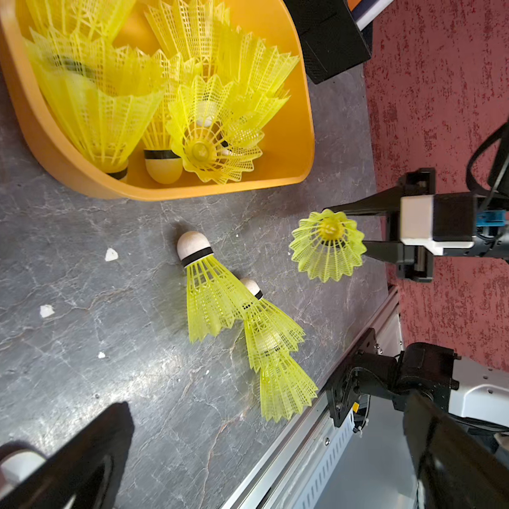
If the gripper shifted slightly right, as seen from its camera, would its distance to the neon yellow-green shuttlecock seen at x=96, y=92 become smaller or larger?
larger
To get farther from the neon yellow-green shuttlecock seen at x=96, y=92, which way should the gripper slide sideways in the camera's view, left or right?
right
